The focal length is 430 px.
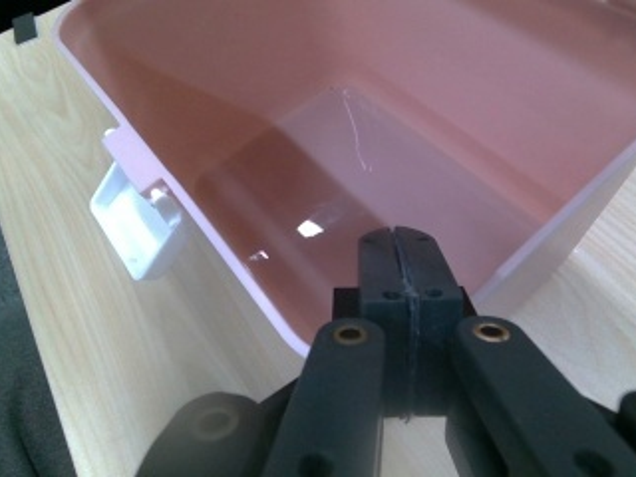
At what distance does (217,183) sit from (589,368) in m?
0.242

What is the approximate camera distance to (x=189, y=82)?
0.261m

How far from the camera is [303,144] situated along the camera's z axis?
299mm

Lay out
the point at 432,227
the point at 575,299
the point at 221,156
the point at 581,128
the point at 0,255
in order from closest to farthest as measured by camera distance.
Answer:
the point at 581,128, the point at 575,299, the point at 432,227, the point at 221,156, the point at 0,255

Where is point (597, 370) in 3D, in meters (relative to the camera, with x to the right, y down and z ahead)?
(0.136, 0.065, 0.198)

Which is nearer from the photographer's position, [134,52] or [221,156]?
[134,52]

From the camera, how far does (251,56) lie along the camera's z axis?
0.894 feet

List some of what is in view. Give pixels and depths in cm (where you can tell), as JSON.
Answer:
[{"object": "white latch", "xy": [138, 225]}, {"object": "box", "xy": [571, 128], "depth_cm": 19.1}]

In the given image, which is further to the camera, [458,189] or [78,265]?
[78,265]

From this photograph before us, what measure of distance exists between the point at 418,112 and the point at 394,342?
0.790 feet

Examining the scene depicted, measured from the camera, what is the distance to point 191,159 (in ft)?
0.962

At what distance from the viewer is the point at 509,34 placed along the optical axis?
0.628 feet

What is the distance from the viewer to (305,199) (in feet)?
0.909

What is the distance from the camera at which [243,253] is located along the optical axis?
26.5 cm

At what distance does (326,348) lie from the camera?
6.8 centimetres

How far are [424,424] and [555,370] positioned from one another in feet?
0.529

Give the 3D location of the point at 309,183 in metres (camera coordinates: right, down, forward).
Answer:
(-0.005, -0.036, 0.282)

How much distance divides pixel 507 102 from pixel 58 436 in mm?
361
